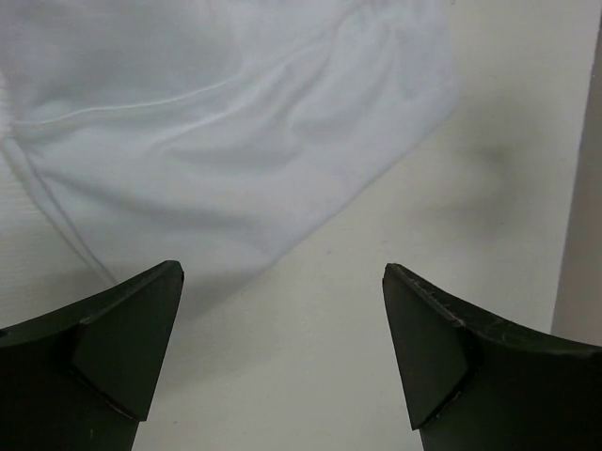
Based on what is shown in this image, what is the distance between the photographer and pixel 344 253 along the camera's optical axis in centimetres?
32.1

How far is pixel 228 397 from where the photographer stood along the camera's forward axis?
0.925ft

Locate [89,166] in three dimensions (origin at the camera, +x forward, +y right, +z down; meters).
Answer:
(0.206, -0.115, -0.035)

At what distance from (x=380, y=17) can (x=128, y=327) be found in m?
0.300

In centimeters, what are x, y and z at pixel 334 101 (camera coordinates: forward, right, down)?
(28.8, 3.2, -10.0)

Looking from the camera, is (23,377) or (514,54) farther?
(514,54)

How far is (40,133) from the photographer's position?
19.1 centimetres

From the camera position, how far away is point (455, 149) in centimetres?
38.0

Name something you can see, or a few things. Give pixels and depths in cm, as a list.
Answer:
- clothing (217,132): 24.2 cm

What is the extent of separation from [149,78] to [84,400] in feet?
0.613

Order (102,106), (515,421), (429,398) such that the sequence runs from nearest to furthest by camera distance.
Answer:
(515,421), (429,398), (102,106)

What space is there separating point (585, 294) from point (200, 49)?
27.62 inches

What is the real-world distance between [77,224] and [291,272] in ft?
0.500

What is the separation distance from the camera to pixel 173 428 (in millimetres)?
261

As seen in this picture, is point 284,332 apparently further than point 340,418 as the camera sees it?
No

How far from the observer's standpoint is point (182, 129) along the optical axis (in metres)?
0.230

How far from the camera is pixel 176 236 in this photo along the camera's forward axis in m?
0.240

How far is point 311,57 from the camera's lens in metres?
0.270
